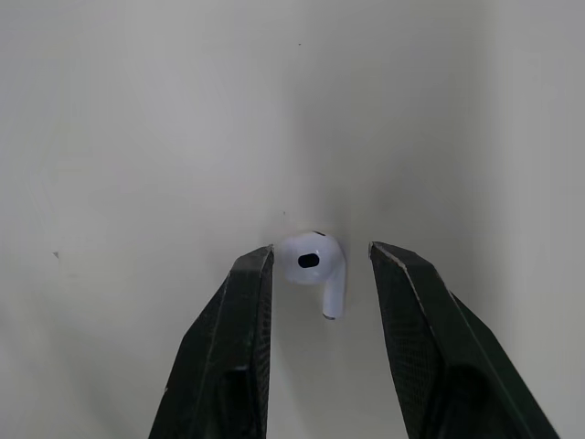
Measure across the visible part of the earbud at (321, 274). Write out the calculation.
Actual span ≈ 1.7 cm
Opposite edges: (298, 284), (345, 264)
Apparent span = √((345 − 298)² + (284 − 264)²) = 51 px
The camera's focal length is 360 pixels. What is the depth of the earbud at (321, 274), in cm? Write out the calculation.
Distance = focal length × actual span ÷ apparent span = 360 × 1.7 ÷ 51 = 12.0 cm
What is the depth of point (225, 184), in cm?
11.1
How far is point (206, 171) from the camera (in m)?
0.11
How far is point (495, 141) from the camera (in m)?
0.11
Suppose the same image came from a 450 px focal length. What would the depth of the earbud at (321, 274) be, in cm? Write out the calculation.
Distance = focal length × actual span ÷ apparent span = 450 × 1.7 ÷ 51 = 15.0 cm
